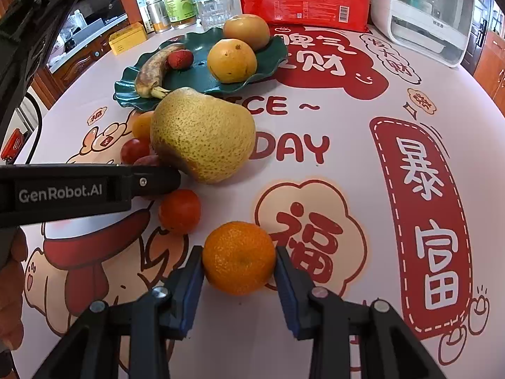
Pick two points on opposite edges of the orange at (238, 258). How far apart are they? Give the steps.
Physical span ≈ 3.7 cm
Edges: (231, 294), (246, 222)
Apparent span = √((246 − 231)² + (294 − 222)²) = 74 px
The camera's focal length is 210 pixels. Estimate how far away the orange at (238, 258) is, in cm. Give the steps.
Distance from the camera = focal length × physical span ÷ apparent span = 210 × 3.7 ÷ 74 = 10.5 cm
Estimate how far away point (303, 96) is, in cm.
20.5
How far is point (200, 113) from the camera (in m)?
0.113
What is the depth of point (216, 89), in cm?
20.2
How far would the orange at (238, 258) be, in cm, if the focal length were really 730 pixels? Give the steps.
Distance from the camera = focal length × physical span ÷ apparent span = 730 × 3.7 ÷ 74 = 36.5 cm
